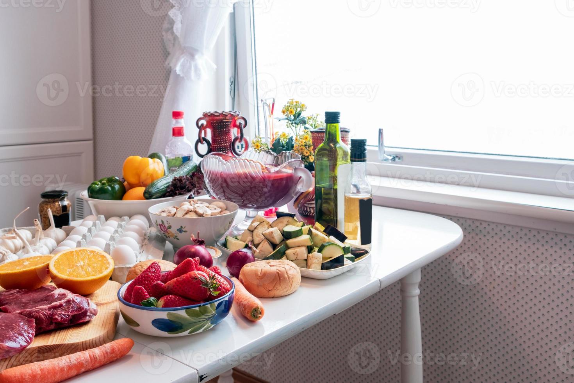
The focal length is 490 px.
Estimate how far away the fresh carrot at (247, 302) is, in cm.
70.9
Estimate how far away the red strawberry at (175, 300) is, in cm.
64.2
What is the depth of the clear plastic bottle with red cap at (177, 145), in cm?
150.2
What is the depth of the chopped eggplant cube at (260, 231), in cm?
98.0
